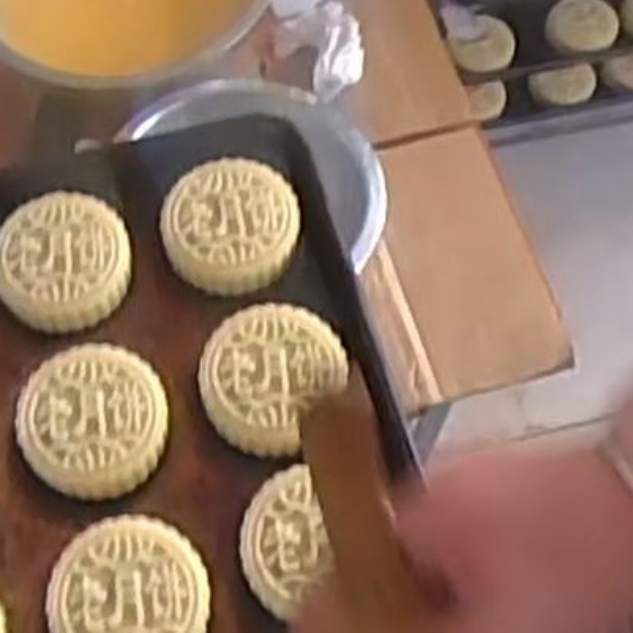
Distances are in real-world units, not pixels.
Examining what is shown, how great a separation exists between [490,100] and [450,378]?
1.875ft

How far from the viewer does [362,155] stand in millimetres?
762

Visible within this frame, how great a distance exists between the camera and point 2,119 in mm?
846

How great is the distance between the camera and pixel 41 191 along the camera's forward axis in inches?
24.13

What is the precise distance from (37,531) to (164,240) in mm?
161

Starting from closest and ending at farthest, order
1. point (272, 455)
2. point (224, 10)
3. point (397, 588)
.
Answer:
point (397, 588) < point (272, 455) < point (224, 10)

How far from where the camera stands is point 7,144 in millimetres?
838

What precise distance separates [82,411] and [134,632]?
10.6 centimetres

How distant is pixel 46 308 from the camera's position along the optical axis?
0.576m

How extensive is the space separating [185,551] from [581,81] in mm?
897

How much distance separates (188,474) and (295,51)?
0.413m

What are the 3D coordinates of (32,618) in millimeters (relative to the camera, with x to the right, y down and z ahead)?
(-133, 141, 534)

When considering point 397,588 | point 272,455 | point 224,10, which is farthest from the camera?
point 224,10

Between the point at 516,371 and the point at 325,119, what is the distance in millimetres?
210

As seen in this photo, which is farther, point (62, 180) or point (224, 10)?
point (224, 10)

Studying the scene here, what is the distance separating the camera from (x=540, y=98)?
127.2 cm

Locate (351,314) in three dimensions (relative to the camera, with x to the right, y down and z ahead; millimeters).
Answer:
(17, -1, 579)

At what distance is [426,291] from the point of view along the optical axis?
2.590 ft

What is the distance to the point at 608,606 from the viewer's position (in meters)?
0.402

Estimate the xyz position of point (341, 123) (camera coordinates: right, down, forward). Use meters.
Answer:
(0.017, -0.131, 0.765)

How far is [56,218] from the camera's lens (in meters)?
0.591

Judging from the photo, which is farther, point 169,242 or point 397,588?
point 169,242
